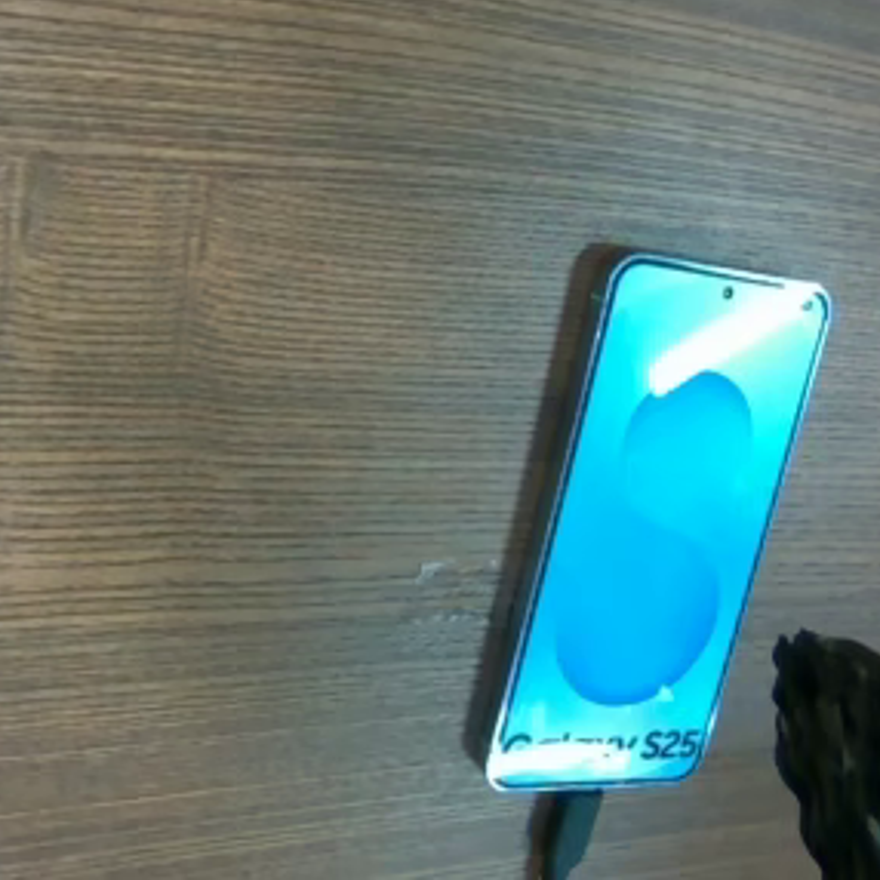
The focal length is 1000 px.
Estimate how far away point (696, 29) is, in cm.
24.0
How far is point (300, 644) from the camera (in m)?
0.241
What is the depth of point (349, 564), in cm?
24.0
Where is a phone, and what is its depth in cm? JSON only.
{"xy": [700, 346], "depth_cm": 25.1}
